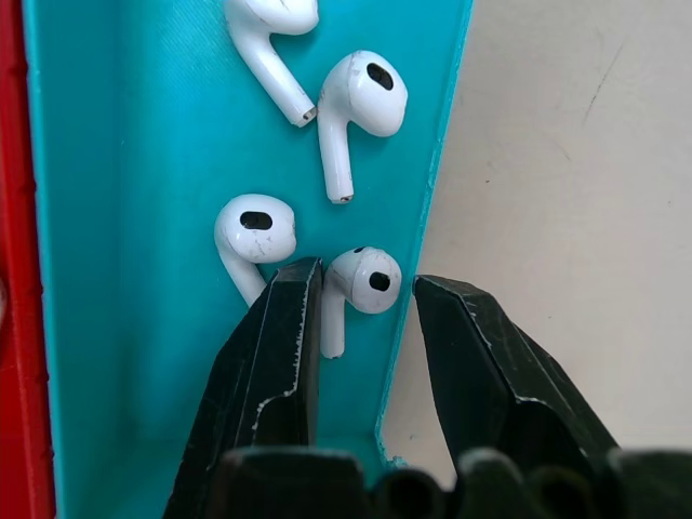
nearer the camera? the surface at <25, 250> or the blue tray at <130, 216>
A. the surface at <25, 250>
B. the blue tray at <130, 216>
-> A.
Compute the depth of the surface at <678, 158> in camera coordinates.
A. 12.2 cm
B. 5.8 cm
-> A.
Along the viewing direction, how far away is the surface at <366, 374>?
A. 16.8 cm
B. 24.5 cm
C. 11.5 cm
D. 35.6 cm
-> C.
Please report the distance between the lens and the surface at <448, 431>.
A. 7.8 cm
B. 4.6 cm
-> A.
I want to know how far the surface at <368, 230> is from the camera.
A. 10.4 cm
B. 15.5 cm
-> A.
